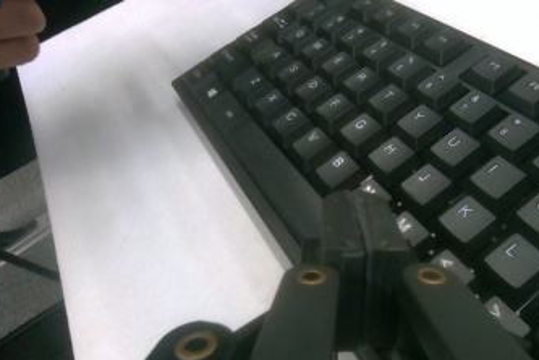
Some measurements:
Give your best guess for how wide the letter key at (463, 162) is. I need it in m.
0.017 m

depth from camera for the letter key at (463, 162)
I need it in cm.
12.6 cm

